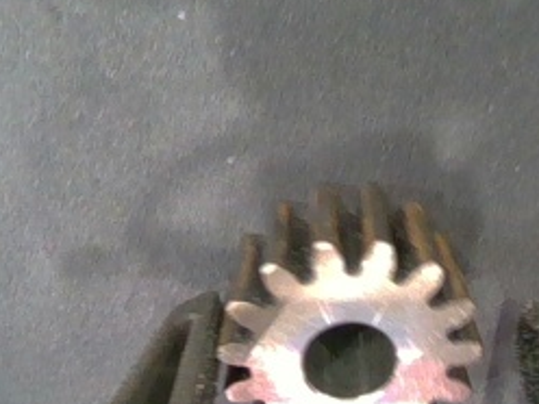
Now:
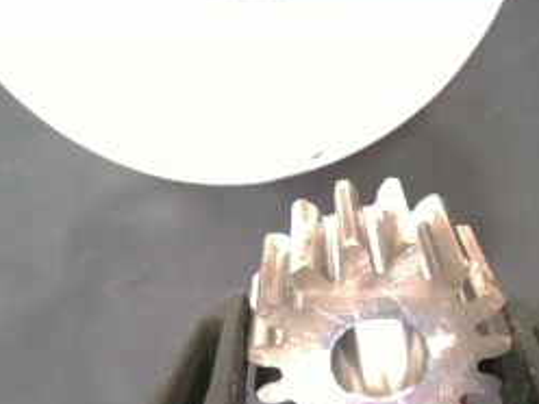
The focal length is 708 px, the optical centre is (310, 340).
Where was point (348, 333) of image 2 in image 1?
moved
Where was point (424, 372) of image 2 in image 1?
moved
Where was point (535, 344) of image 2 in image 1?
on the gripper
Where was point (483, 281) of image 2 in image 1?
moved
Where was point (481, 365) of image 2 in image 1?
on the gripper
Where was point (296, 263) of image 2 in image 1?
moved
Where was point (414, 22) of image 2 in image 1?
out of view
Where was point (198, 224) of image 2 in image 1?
out of view
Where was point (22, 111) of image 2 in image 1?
out of view
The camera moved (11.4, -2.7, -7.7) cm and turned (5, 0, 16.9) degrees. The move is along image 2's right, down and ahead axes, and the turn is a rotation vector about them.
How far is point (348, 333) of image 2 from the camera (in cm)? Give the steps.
Same point in image 1: it moved, so can't triangulate
Estimated depth: about 11.7 cm
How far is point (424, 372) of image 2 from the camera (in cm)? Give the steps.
Same point in image 1: it moved, so can't triangulate
Estimated depth: about 11.3 cm
